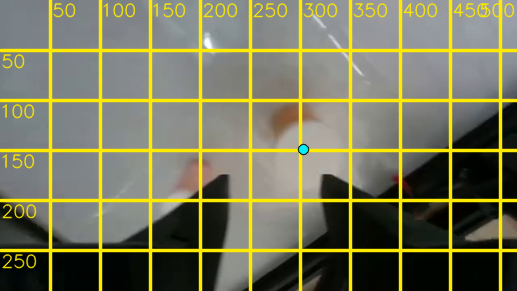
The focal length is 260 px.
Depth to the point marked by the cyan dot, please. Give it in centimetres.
14.8cm, roughly.
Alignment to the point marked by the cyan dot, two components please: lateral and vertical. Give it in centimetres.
Shift it 1.5cm right and 0.1cm up.
